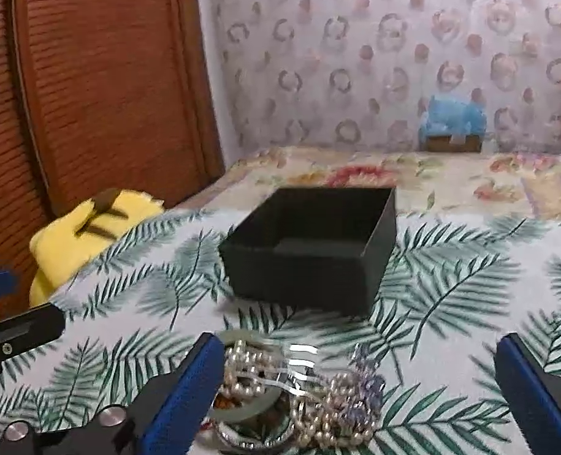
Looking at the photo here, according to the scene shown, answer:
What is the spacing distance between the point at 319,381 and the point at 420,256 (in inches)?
6.50

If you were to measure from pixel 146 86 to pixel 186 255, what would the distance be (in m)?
0.997

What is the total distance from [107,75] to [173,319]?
1004 mm

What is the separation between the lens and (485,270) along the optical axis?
29.4 cm

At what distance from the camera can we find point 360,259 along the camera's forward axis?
0.260 metres

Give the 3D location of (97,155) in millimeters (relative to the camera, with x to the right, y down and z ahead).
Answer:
(-564, -213, 1036)

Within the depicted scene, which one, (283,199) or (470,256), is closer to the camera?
(470,256)

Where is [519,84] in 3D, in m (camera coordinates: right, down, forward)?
(1.261, -0.809, 1.653)

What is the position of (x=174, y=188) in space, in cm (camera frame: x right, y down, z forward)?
(-40.3, -14.6, 138.4)

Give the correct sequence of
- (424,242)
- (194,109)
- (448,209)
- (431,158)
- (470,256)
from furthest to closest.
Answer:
(194,109), (431,158), (448,209), (424,242), (470,256)

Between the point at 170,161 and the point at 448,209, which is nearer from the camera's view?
the point at 448,209

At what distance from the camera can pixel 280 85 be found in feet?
7.276

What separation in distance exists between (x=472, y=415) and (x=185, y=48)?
1506 millimetres

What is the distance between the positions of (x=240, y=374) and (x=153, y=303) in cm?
17.3

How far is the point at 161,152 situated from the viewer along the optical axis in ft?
4.287

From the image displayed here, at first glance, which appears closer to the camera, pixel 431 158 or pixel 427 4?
pixel 431 158

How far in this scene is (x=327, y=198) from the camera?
388mm

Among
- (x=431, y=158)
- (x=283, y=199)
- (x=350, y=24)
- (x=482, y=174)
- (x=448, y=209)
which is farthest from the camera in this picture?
(x=350, y=24)

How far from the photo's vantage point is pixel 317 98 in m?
2.169

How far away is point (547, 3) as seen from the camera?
1.366m

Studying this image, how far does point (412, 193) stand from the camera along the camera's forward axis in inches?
44.71

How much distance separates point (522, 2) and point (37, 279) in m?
2.303

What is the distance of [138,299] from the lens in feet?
1.233
